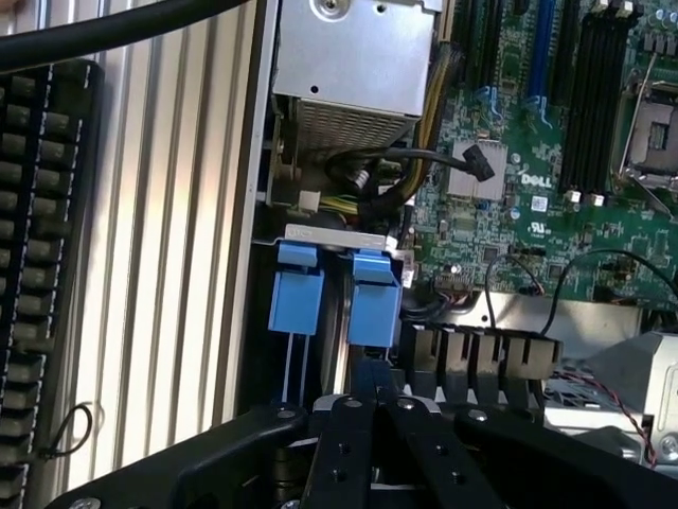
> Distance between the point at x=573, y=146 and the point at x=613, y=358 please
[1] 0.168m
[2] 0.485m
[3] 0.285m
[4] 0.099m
1
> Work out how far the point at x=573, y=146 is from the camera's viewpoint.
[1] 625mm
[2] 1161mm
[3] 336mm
3
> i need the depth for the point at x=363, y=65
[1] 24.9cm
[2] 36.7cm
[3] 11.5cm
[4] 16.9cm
4
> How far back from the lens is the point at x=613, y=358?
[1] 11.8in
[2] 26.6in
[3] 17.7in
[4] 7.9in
1
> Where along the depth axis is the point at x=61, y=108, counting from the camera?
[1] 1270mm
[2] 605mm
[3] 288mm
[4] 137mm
3
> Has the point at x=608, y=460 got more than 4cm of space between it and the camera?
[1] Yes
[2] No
1
